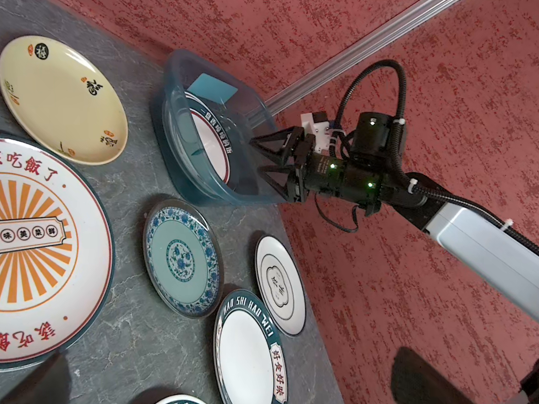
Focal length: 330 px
**Question:** From the camera's view, to reach the small cream-yellow plate at <61, 98>, which way must the teal-rimmed plate at <249, 349> travel horizontally?
**Answer:** Left

**Question:** As the frame is displayed, does the small cream-yellow plate at <61, 98> sit down or up from the teal-rimmed plate at <249, 349>?
**Answer:** Up

